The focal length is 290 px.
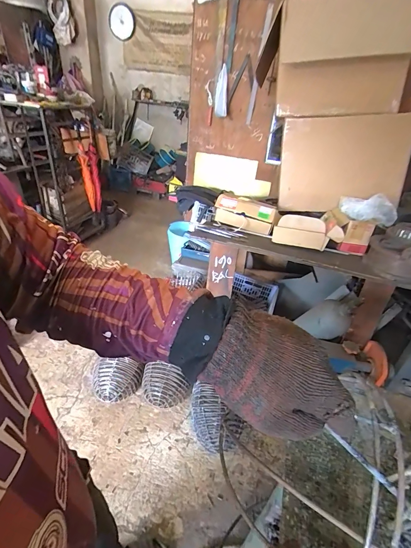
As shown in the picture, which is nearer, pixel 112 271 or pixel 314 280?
pixel 112 271

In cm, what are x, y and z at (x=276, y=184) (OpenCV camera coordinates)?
(50.0, -62.9, 203.8)

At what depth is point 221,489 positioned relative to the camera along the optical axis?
1.104m

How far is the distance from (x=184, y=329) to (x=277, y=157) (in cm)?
201.7

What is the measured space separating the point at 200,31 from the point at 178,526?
232.9 centimetres

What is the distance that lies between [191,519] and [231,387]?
1.113m

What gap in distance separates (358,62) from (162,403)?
1566 mm

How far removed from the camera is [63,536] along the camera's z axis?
0.228m

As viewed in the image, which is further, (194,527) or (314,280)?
(314,280)

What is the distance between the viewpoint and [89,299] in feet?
0.891

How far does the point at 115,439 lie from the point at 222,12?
6.926 ft

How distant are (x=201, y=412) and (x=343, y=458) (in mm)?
934

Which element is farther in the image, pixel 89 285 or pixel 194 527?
pixel 194 527

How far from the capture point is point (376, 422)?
305 mm

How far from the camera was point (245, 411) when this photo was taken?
0.731 feet

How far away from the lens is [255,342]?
228mm

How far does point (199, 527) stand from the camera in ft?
3.291

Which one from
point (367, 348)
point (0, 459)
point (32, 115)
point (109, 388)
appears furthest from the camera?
point (32, 115)

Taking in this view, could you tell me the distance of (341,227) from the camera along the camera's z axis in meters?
1.148

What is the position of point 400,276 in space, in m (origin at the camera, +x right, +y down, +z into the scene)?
(0.690, 0.008, 1.021)

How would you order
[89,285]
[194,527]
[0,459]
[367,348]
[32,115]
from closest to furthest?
[0,459], [89,285], [194,527], [367,348], [32,115]

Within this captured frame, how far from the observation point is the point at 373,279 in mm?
1068

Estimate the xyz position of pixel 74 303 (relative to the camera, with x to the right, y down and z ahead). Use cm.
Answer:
(-12.4, 2.8, 27.5)
